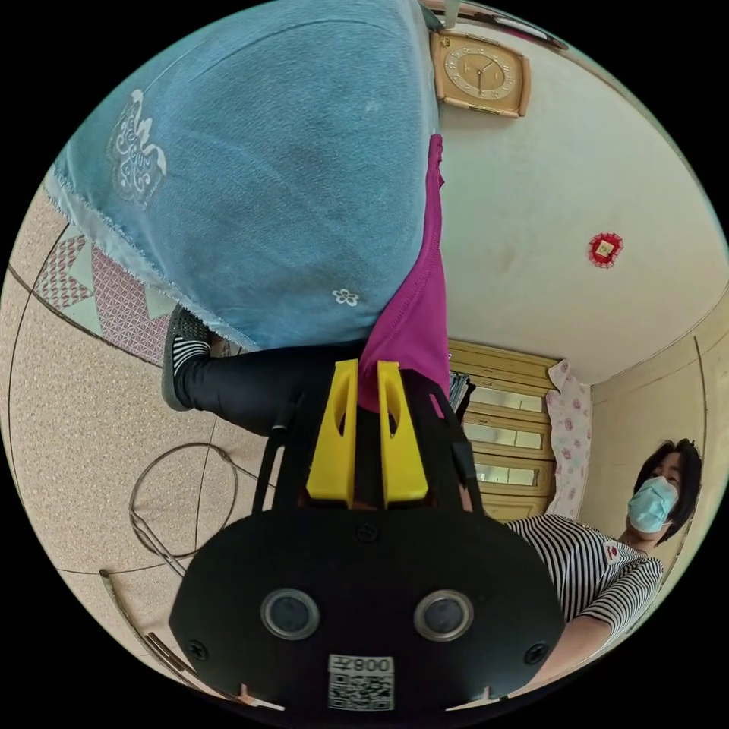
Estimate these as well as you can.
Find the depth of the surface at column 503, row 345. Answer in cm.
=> About 226.8 cm from the camera.
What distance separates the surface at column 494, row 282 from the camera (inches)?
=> 56.6 in or so.
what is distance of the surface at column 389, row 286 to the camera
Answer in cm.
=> About 18.8 cm.
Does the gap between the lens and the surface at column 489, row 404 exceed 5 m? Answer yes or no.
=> No.
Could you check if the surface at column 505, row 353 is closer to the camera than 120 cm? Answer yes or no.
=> No.
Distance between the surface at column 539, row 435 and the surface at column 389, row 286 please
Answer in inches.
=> The distance is about 108.4 in.
